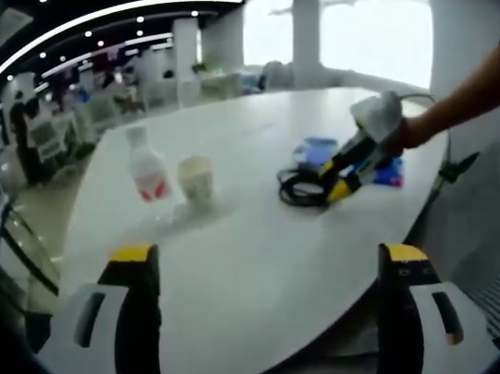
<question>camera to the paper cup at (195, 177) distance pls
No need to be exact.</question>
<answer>Close to 30 centimetres.</answer>
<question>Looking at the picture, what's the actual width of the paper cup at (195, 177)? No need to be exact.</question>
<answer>Probably around 6 centimetres.</answer>
